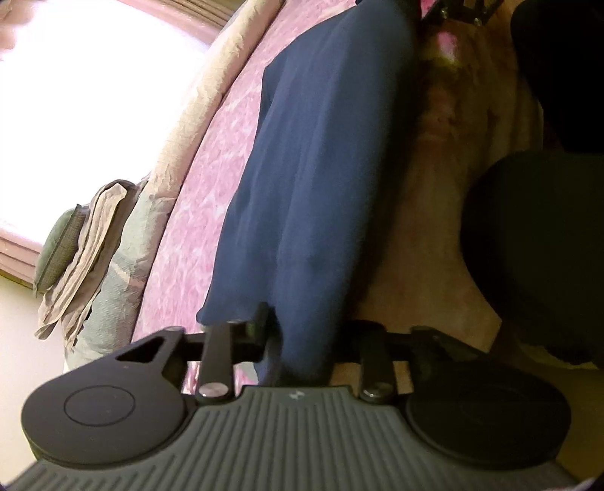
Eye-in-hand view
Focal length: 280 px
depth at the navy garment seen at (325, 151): 10 centimetres
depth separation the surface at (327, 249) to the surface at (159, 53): 151 centimetres
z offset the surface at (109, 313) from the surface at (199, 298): 38 centimetres
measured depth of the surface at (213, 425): 5 centimetres
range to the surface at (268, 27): 79 centimetres
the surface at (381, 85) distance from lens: 10 centimetres
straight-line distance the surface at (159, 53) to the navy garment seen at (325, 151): 233 centimetres
